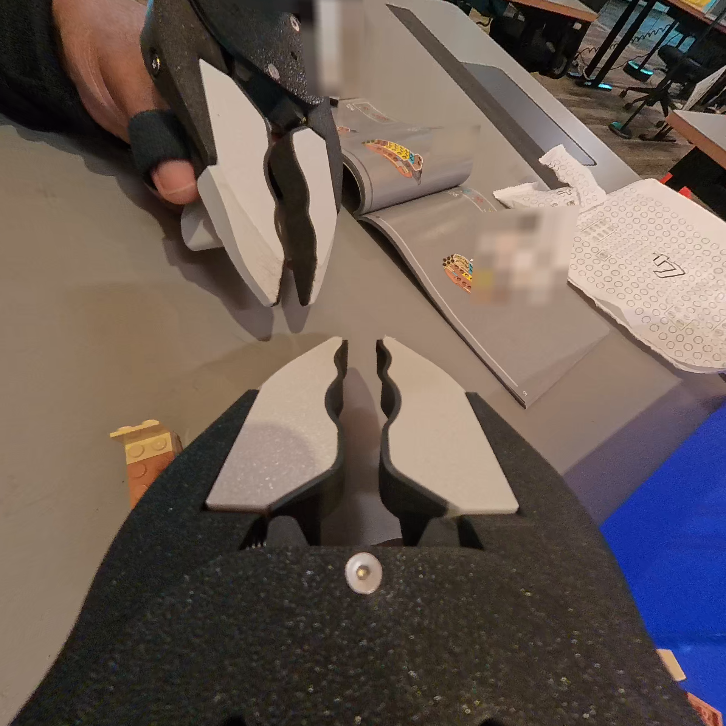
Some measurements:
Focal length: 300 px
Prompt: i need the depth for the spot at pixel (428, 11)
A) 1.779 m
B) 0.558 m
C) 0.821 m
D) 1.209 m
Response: B)

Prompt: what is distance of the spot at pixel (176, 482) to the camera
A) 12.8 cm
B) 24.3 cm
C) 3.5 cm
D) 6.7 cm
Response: D)

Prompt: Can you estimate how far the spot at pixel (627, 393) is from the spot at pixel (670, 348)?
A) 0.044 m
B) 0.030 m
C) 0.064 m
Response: C)

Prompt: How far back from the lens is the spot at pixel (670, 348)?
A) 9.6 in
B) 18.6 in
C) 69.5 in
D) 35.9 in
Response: A)

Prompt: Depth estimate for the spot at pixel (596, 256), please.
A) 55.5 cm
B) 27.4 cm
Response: B)

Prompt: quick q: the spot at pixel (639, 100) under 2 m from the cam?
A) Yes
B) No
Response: B)

